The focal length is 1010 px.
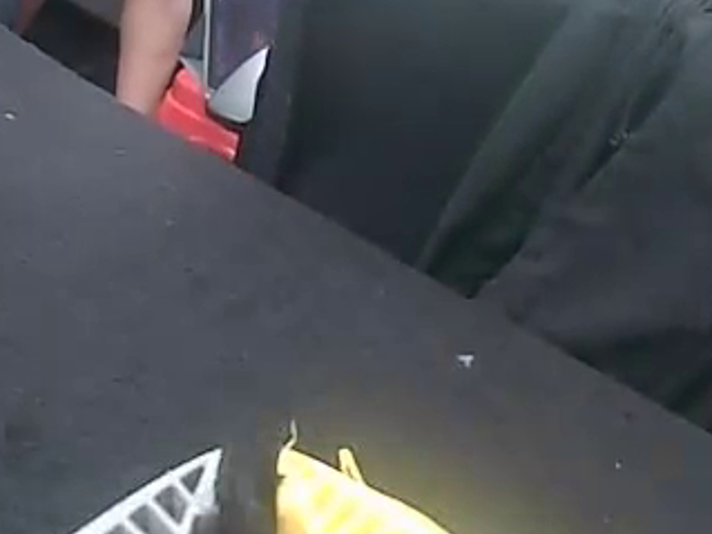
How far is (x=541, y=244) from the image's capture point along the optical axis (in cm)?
54.8

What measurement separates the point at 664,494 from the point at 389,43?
1.058 ft

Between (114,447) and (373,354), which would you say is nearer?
(114,447)

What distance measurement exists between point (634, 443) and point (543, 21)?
0.236 metres

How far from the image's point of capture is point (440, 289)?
516 millimetres

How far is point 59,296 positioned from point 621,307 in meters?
0.297

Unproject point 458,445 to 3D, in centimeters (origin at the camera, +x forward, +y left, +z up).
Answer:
(40.6, -4.1, -7.2)

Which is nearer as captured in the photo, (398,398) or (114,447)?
(114,447)

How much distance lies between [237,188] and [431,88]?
0.151 m

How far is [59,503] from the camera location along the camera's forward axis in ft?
1.011

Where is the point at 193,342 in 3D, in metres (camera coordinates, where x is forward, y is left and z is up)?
(0.402, 0.065, -0.030)

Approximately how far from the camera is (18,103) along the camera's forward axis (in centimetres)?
52.9

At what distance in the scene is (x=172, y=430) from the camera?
354mm

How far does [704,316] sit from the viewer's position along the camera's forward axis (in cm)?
54.6

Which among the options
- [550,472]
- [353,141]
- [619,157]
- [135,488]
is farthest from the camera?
[353,141]

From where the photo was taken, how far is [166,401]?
1.200ft

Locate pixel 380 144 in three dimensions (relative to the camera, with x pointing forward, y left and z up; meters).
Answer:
(0.658, -0.016, 0.080)

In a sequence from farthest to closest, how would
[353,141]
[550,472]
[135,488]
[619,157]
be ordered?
1. [353,141]
2. [619,157]
3. [550,472]
4. [135,488]

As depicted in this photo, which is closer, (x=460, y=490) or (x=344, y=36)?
(x=460, y=490)

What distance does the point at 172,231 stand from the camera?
47.2 cm

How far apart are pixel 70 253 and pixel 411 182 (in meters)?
0.276

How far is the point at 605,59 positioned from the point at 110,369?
0.317m

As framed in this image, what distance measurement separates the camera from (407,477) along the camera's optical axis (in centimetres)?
37.8
